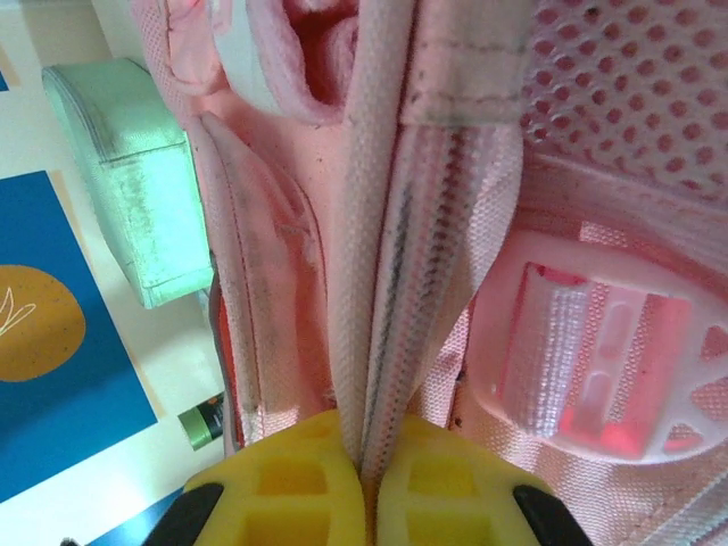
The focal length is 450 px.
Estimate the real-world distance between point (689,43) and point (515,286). 1.7 inches
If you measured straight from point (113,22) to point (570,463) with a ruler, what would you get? 25.6 inches
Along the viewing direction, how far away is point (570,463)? 3.7 inches
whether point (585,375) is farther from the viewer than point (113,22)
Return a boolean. false
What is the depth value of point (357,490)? 2.4 inches
